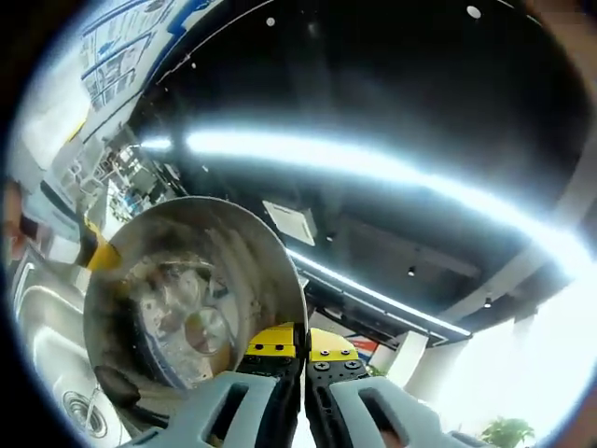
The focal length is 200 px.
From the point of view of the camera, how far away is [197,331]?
128 millimetres

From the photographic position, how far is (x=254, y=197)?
13.280ft

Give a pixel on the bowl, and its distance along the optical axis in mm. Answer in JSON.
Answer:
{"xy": [187, 317], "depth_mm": 131}

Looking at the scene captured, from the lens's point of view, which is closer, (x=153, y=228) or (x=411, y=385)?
(x=153, y=228)

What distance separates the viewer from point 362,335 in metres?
5.42

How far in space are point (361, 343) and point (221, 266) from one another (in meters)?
6.44

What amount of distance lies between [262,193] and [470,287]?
14.018 feet

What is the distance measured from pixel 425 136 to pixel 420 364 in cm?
628.3

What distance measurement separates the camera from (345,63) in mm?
1403

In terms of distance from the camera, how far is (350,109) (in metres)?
1.80

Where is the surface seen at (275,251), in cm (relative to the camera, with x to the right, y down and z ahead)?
(-2.1, 1.4, 12.8)

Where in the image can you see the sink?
[42,364]

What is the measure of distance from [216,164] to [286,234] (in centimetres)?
220.8

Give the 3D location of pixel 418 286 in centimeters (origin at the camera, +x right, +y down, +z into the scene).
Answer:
(209.3, 104.8, 323.4)

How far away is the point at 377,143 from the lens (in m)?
1.94

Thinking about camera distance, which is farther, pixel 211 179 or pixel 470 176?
pixel 211 179

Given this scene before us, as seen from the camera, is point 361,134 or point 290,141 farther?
point 290,141

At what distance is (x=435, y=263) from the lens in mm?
2620

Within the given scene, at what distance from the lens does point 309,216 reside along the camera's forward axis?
3.40 metres
